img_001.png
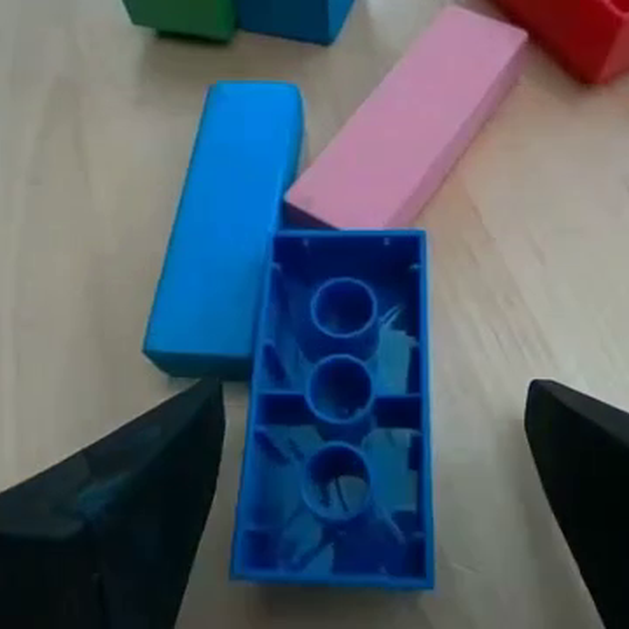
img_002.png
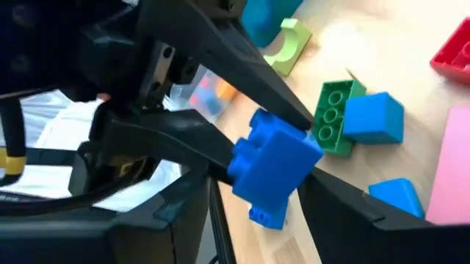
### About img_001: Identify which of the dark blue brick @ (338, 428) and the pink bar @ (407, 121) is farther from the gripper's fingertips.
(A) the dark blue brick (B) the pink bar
(B) the pink bar

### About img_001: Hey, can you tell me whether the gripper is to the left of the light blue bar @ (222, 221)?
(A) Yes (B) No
(B) No

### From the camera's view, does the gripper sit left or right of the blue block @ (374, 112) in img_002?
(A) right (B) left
(B) left

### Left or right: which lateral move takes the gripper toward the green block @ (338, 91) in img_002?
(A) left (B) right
(B) right

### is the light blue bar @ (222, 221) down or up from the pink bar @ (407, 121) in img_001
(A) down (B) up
(A) down

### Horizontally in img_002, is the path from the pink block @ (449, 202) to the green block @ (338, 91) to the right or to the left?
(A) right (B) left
(B) left

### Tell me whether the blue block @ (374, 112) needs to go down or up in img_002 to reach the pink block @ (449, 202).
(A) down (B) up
(A) down

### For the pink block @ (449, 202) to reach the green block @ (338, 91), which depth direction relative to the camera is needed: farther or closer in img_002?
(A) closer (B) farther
(B) farther

